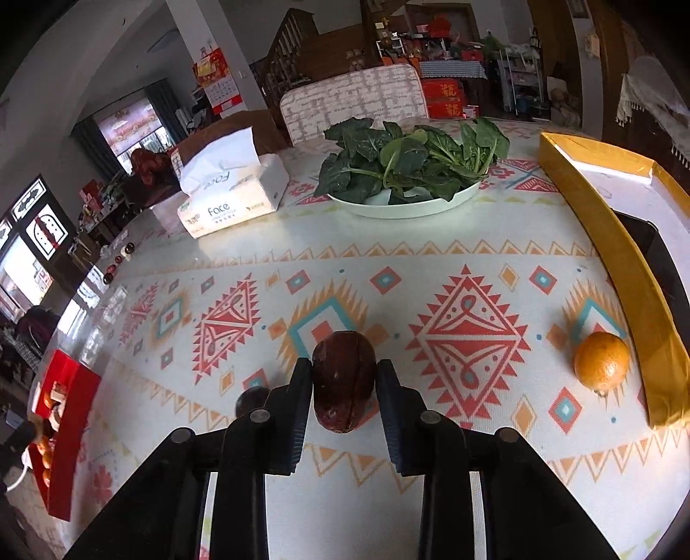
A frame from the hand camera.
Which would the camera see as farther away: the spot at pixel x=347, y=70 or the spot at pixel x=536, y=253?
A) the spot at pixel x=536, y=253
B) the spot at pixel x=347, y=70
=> B) the spot at pixel x=347, y=70
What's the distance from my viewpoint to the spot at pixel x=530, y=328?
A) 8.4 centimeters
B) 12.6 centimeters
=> B) 12.6 centimeters
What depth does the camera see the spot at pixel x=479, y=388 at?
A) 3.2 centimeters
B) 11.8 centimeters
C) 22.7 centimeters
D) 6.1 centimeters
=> B) 11.8 centimeters
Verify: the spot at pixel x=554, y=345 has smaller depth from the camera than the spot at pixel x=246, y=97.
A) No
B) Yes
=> B) Yes
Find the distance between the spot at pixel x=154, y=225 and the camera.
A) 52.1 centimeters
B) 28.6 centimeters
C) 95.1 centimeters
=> A) 52.1 centimeters
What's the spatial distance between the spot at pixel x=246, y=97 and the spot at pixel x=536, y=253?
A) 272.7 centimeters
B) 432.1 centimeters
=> A) 272.7 centimeters
